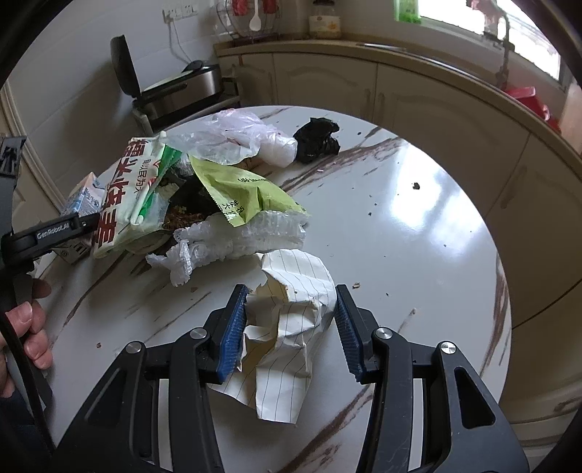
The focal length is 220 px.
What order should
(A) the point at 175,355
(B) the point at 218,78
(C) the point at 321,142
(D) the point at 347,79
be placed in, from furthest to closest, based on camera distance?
(B) the point at 218,78, (D) the point at 347,79, (C) the point at 321,142, (A) the point at 175,355

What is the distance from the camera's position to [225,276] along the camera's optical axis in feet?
0.502

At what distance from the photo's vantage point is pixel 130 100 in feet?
2.341

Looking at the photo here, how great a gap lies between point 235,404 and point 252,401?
0.019 metres

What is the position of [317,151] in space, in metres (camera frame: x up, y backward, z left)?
(0.087, -0.222, -0.031)

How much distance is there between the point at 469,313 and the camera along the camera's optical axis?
0.373 feet

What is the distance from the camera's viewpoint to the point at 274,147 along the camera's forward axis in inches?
7.42

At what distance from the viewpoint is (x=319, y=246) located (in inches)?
6.36

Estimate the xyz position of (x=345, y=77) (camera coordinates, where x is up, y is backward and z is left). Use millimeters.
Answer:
(469, -532, -173)

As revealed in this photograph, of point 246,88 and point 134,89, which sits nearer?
point 134,89

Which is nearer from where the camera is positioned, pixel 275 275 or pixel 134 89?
pixel 275 275

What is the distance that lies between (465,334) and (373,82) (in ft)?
2.063

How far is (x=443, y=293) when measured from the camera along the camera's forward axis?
127 mm

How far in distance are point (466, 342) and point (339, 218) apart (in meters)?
0.138

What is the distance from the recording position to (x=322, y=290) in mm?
108

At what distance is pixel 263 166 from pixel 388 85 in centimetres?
49.7

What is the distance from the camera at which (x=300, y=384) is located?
95 millimetres

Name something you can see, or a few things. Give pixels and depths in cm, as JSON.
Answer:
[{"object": "black crumpled bag", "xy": [317, 140], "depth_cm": 21.8}, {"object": "green packet", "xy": [240, 189], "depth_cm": 14.0}, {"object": "marble-streaked tabletop", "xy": [418, 237], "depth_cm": 15.8}, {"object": "thin bag", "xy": [236, 135], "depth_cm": 17.2}, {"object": "red-lettered wrapper", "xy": [116, 204], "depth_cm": 13.3}]
